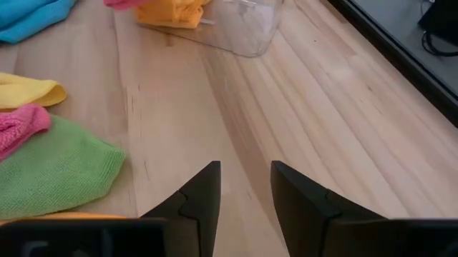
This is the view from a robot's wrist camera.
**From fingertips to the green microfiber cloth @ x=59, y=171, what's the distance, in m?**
Roughly 0.194 meters.

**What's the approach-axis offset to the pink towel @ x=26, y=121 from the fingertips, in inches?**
Roughly 4.2 inches.

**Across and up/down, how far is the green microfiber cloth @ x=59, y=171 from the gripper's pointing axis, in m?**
0.165 meters to the left, 0.054 meters down.

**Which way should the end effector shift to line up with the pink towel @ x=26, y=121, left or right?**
Left.

